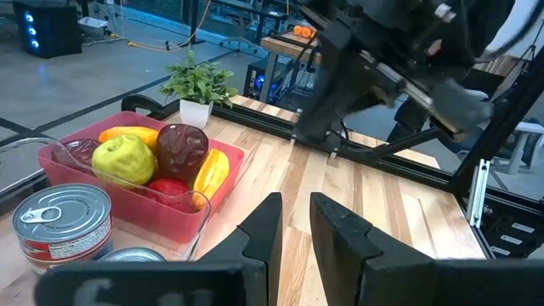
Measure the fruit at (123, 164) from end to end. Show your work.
Real size ~ 7.2 cm
Edge pixels: (123, 134), (123, 186)
Size in the image = 186 - 134 = 52 px
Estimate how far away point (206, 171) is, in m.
0.42
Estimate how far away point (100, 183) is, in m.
0.36
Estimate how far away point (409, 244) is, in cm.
48.4
